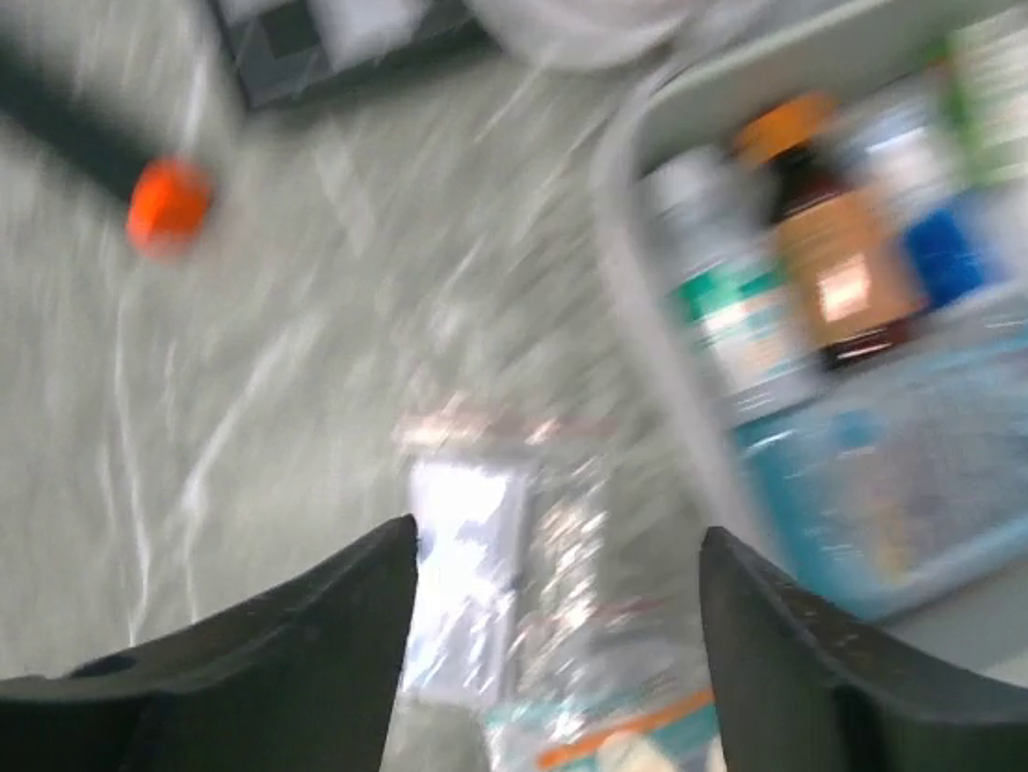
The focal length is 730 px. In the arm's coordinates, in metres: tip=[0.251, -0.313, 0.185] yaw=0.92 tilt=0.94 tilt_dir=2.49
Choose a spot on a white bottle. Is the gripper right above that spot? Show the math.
White bottle: pixel (735, 298)
Where the gripper would land: (575, 515)
Error right in the picture ~ 0.056 m
Error up in the picture ~ 0.079 m
Picture right, in the arm's axes = (cos(yaw), sin(yaw)) = (cos(0.92), sin(0.92)) = (0.606, 0.796)
Picture up, in the arm's axes = (-sin(yaw), cos(yaw)) = (-0.796, 0.606)
Move = error right * picture right + error up * picture up = 0.056 * (0.606, 0.796) + 0.079 * (-0.796, 0.606) = (-0.029, 0.092) m
Goal = tip + move = (0.251, -0.313) + (-0.029, 0.092) = (0.222, -0.221) m
Distance to move = sqrt((-0.029)**2 + 0.092**2) = 0.096 m
Lined up (within 0.02 m)? 0.096 >= 0.02, so no
